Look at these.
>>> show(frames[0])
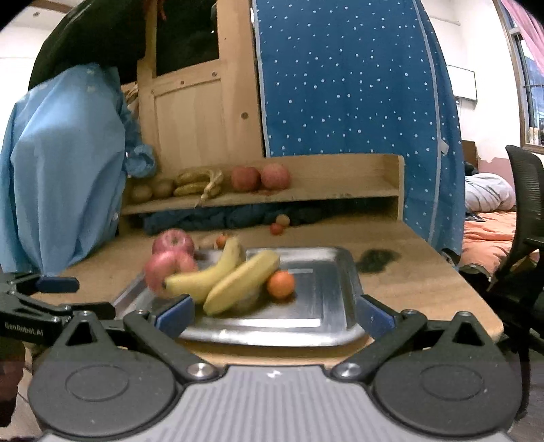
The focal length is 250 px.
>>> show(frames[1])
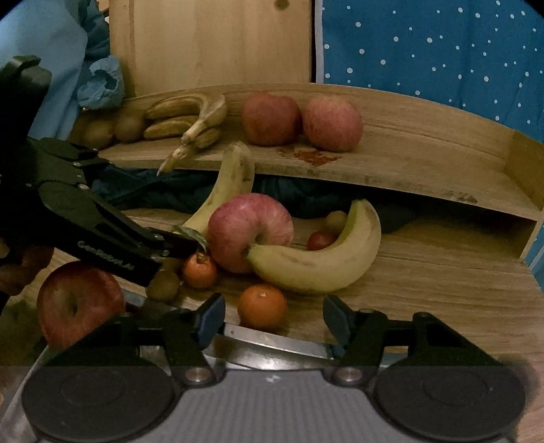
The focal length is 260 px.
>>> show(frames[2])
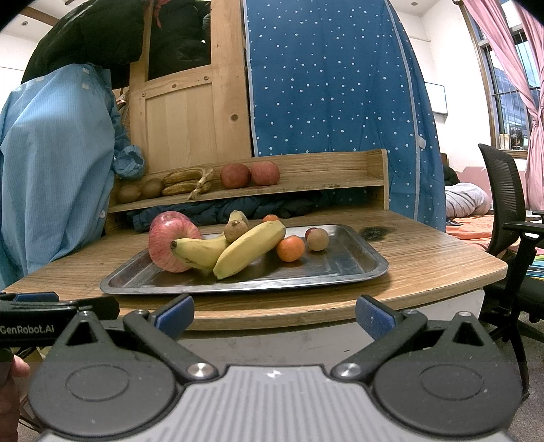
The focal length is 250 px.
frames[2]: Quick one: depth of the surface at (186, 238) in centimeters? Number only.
27.0
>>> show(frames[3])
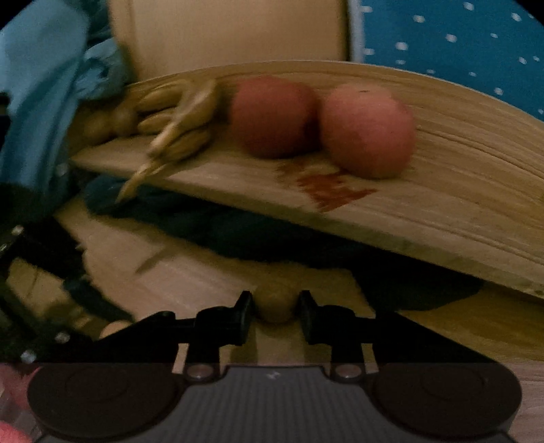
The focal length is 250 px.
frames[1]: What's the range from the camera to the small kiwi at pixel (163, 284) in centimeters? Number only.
17.6
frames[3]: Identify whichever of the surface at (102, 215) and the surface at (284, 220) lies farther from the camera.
surface at (102, 215)
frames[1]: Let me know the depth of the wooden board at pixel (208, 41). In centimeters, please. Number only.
29.5
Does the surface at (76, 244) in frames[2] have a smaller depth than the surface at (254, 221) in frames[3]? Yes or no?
no
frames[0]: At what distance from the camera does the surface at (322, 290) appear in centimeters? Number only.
29.2
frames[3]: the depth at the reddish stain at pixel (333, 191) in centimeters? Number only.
14.9
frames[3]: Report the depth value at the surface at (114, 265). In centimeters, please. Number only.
20.6
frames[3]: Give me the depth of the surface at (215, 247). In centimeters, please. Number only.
20.0
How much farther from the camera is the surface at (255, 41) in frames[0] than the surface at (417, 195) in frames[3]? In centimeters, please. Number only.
35.2
